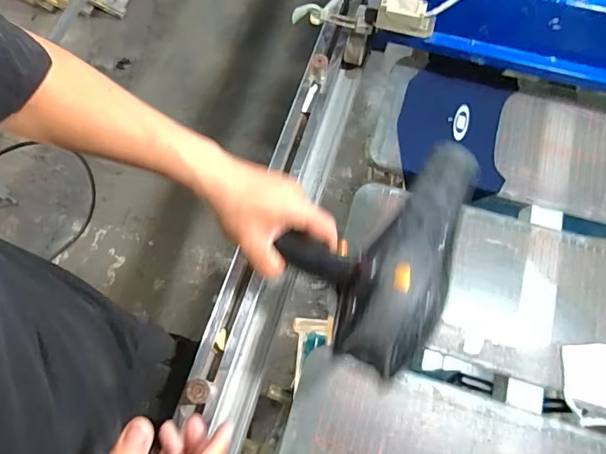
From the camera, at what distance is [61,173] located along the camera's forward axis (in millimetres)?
1623

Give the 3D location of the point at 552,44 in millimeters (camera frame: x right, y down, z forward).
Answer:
(341, -253, 625)

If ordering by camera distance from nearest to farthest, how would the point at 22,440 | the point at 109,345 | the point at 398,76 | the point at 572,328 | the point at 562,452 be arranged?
the point at 22,440
the point at 109,345
the point at 562,452
the point at 572,328
the point at 398,76

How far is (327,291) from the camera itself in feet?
4.64

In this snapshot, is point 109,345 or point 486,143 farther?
point 486,143

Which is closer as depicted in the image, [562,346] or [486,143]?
[562,346]

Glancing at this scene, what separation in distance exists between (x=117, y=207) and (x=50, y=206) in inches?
9.01

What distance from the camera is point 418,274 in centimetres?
38.0

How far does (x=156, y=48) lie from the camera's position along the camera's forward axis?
5.314ft

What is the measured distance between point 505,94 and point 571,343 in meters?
0.36

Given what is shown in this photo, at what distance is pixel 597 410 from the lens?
54.1 cm

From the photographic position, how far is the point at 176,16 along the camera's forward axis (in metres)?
1.86

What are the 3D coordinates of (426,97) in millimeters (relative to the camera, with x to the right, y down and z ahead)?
(182, -196, 664)

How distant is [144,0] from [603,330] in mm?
1975

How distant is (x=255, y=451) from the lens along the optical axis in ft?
2.88

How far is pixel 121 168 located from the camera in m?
1.55

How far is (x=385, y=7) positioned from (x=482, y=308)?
1.288ft

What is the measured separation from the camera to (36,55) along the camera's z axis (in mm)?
322

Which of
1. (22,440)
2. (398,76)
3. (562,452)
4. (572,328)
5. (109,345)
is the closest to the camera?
(22,440)

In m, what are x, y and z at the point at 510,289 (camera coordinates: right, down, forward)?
(0.254, 0.077, 0.562)

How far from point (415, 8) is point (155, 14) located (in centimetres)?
164.0

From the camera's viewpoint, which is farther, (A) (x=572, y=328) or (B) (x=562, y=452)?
(A) (x=572, y=328)

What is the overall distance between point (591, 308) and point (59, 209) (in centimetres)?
153.0
